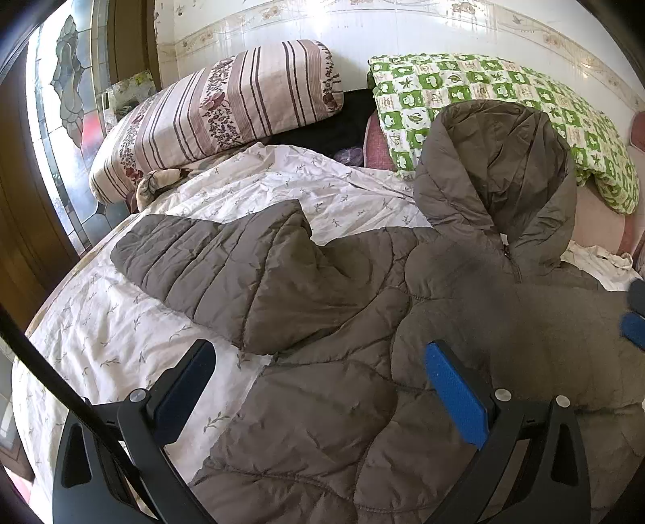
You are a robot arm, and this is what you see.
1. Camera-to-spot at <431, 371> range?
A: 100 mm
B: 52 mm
A: 100 mm
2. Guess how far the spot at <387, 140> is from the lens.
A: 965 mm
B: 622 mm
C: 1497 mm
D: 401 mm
D: 401 mm
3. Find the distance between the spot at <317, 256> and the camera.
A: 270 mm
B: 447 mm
A: 270 mm
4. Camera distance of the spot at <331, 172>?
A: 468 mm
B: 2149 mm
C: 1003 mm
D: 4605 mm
A: 468 mm
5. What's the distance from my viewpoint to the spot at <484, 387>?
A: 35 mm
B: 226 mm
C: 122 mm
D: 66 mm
D: 66 mm
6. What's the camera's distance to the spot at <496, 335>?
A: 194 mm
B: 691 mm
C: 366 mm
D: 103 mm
A: 194 mm
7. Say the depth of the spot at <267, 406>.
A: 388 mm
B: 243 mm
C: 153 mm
C: 153 mm
